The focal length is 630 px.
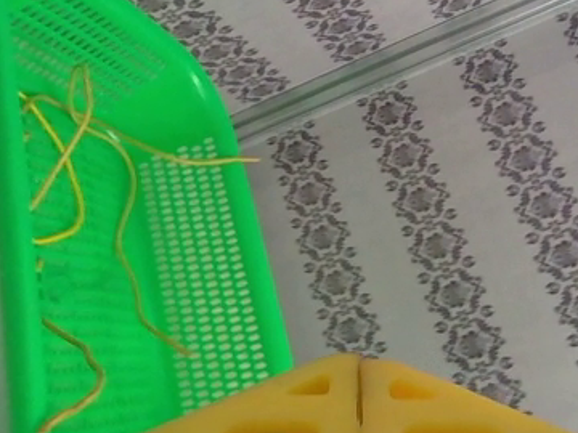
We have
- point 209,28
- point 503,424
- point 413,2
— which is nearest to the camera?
point 503,424

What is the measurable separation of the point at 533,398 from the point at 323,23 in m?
0.472

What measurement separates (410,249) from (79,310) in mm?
418

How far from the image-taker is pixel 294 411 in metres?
0.076

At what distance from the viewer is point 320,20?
0.682m

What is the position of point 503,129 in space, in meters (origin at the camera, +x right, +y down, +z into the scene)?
(0.257, -0.104, 0.731)

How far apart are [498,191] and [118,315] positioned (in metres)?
0.450

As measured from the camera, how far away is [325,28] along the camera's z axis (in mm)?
699

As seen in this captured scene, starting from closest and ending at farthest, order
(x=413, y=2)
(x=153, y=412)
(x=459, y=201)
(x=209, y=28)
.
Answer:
(x=153, y=412) → (x=209, y=28) → (x=413, y=2) → (x=459, y=201)

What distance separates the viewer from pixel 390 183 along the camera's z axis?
0.778 meters

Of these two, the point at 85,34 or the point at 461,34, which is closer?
the point at 85,34

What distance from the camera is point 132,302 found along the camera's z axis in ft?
1.668

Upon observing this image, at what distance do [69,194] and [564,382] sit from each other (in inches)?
20.84

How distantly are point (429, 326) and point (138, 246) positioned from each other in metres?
0.361

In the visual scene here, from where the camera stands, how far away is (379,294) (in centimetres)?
76.3

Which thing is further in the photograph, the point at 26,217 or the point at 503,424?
the point at 26,217

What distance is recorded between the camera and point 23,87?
0.471 meters

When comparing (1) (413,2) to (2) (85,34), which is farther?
(1) (413,2)

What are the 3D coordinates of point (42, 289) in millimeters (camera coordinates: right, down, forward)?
(-156, 46, 427)

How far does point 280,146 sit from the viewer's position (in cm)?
84.5

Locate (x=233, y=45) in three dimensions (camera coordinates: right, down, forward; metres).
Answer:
(-0.060, -0.187, 0.687)

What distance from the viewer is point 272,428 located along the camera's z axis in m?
0.074

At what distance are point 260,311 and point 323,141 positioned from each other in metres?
0.363
